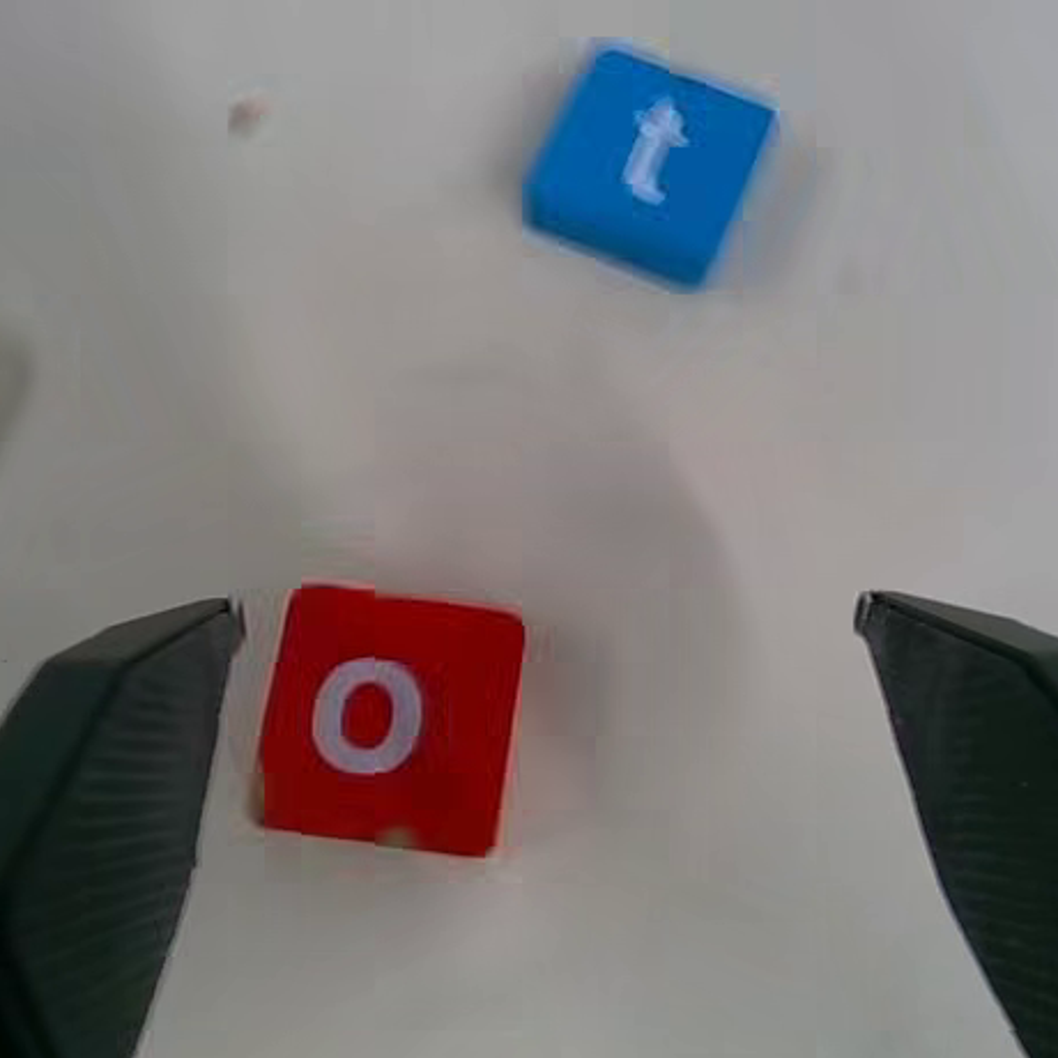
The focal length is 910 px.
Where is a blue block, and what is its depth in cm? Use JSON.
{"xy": [647, 162], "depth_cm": 15.0}
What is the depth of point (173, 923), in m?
0.08
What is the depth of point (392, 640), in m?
0.12
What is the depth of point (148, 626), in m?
0.09
